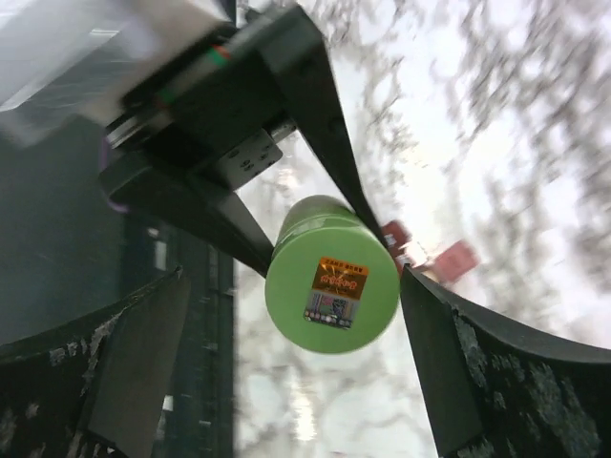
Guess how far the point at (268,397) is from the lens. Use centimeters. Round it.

40 centimeters.

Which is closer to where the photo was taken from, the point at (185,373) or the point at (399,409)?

The point at (399,409).

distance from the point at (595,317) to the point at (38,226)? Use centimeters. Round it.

68 centimeters.

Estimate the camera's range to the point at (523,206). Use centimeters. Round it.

39 centimeters.

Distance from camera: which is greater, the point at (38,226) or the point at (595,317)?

The point at (38,226).

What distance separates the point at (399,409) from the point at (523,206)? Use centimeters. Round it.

24 centimeters.

